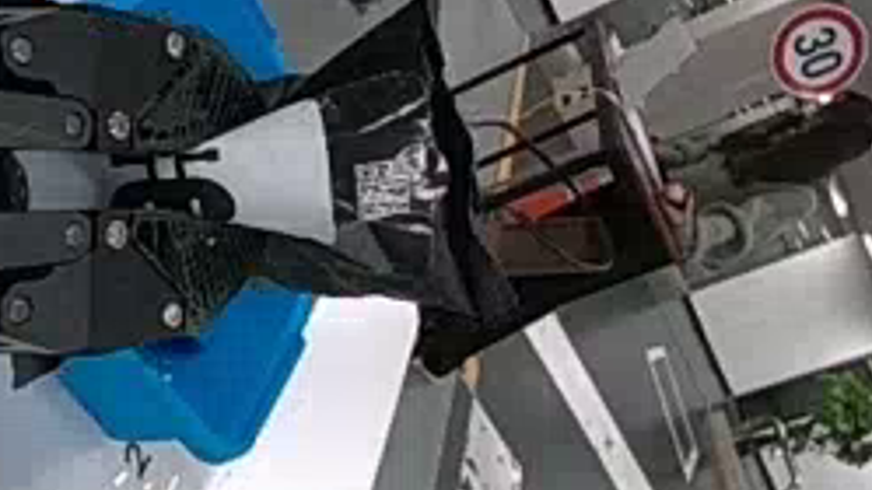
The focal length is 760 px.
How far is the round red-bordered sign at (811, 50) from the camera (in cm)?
326.6
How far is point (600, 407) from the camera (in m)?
4.273
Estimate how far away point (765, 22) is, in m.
5.603
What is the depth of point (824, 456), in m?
6.889
